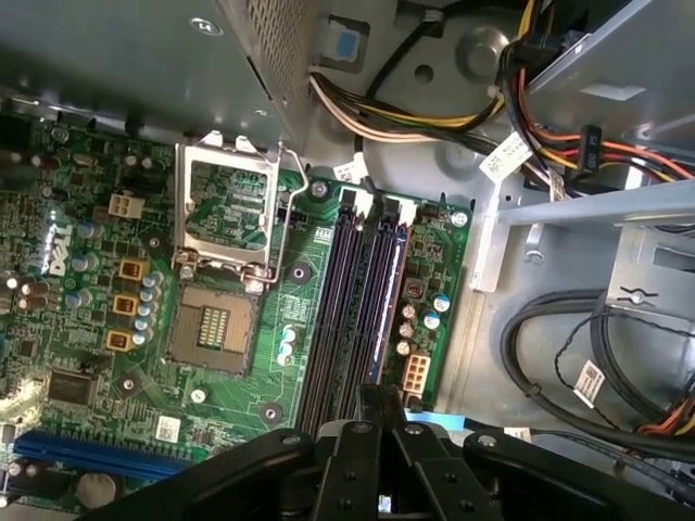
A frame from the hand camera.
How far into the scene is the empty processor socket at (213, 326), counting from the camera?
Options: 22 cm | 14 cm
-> 22 cm
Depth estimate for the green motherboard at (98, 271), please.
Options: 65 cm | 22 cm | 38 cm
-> 22 cm
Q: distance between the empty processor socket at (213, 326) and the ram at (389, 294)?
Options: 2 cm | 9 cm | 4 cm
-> 9 cm
